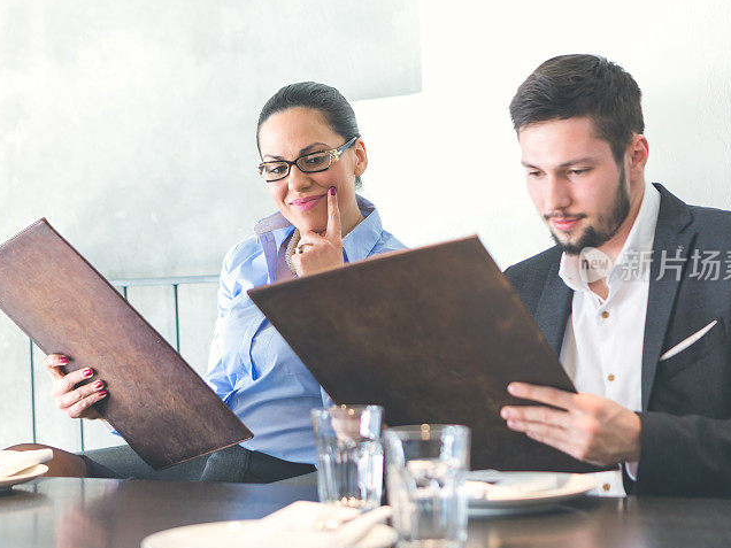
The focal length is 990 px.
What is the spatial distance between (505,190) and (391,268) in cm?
145

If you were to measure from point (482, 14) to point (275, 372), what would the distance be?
43.7 inches

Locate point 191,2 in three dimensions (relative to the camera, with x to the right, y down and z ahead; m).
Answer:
(-0.75, -1.17, 4.27)

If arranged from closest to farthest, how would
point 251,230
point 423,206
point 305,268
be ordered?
point 305,268
point 423,206
point 251,230

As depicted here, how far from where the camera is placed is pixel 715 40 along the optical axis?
7.18ft

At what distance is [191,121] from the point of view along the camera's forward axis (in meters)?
4.27

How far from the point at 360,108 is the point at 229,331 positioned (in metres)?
0.91

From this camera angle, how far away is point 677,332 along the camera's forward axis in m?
1.57

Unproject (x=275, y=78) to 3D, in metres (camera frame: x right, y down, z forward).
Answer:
(-0.37, -0.80, 4.05)

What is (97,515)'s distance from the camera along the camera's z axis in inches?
45.4

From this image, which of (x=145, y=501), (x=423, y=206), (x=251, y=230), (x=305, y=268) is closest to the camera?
(x=145, y=501)

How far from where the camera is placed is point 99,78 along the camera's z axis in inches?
179

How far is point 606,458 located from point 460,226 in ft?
4.43

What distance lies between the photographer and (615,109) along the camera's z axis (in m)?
1.69

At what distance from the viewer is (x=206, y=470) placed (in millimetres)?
1914

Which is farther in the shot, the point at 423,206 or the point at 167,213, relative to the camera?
the point at 167,213

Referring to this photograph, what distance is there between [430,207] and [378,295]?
148 cm

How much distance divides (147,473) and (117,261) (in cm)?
268

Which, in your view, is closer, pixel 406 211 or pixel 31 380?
pixel 406 211

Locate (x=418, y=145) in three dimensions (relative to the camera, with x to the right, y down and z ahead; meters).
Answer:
(0.14, -0.34, 2.61)

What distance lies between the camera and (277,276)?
2109 millimetres

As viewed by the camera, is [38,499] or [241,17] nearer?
[38,499]

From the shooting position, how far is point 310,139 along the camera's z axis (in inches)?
81.7
